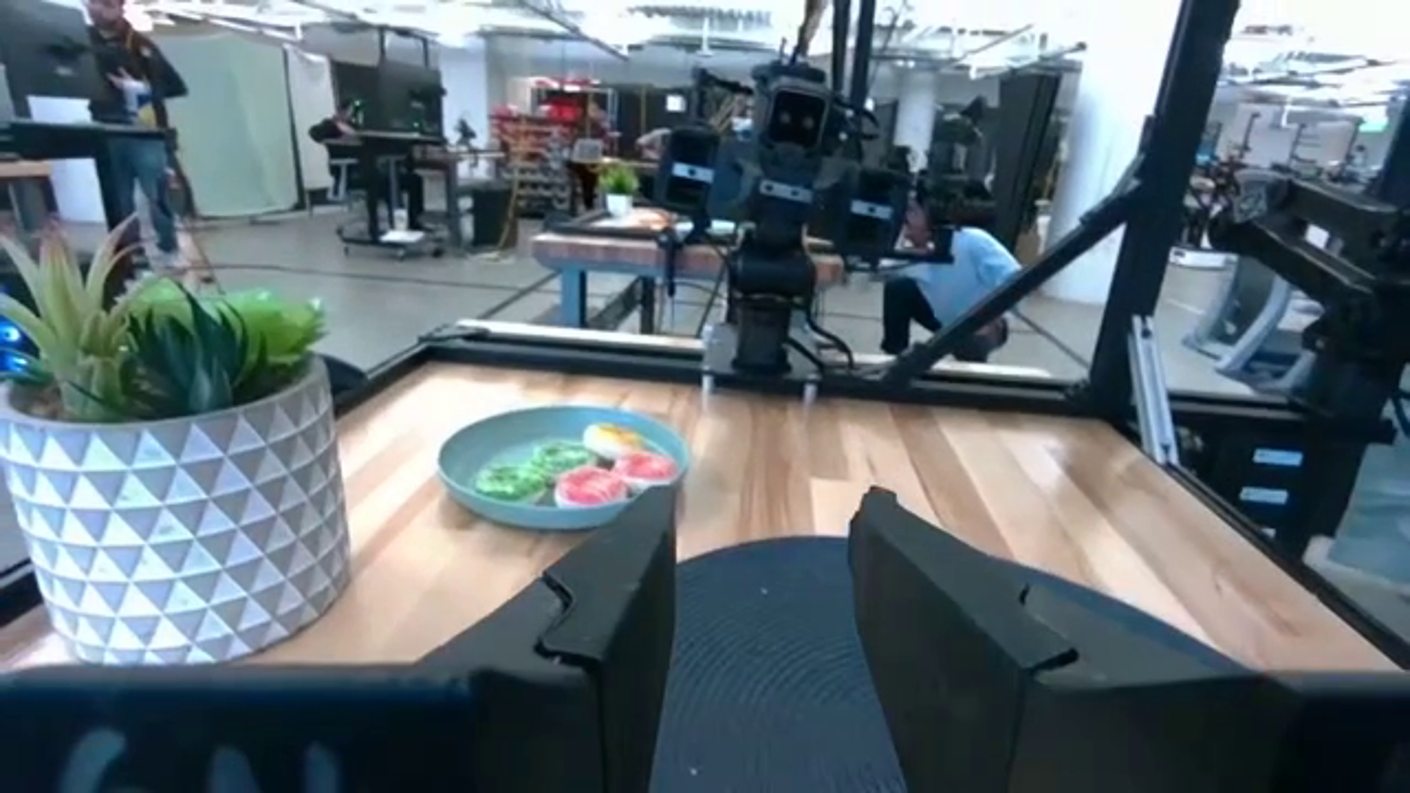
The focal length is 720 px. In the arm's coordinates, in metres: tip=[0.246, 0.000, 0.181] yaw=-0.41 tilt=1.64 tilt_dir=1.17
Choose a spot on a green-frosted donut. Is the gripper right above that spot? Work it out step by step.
Green-frosted donut: at (507, 483)
Where the gripper would land: below the picture
Offset right in the picture ~ -0.141 m
Offset up in the picture ~ 0.351 m
Picture right, in the arm's axes = (cos(yaw), sin(yaw)) = (cos(-0.41), sin(-0.41)) = (0.917, -0.399)
Picture up, in the arm's axes = (-sin(yaw), cos(yaw)) = (0.399, 0.917)
Move = offset right * picture right + offset up * picture up = -0.141 * (0.917, -0.399) + 0.351 * (0.399, 0.917) = (0.011, 0.378) m
Target = tip + move = (0.246, 0.000) + (0.011, 0.378) = (0.257, 0.378) m
Length of the move = sqrt(0.011**2 + 0.378**2) = 0.378 m
Lined up (within 0.02 m)? 0.378 >= 0.02, so no
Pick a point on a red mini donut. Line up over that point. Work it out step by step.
Red mini donut: at (589, 485)
Where the gripper would land: below the picture
Offset right in the picture ~ -0.087 m
Offset up in the picture ~ 0.361 m
Picture right, in the arm's axes = (cos(yaw), sin(yaw)) = (cos(-0.41), sin(-0.41)) = (0.917, -0.399)
Picture up, in the arm's axes = (-sin(yaw), cos(yaw)) = (0.399, 0.917)
Move = offset right * picture right + offset up * picture up = -0.087 * (0.917, -0.399) + 0.361 * (0.399, 0.917) = (0.064, 0.366) m
Target = tip + move = (0.246, 0.000) + (0.064, 0.366) = (0.310, 0.366) m
Length of the move = sqrt(0.064**2 + 0.366**2) = 0.372 m
Lined up before moving (within 0.02 m)? 0.372 >= 0.02, so no
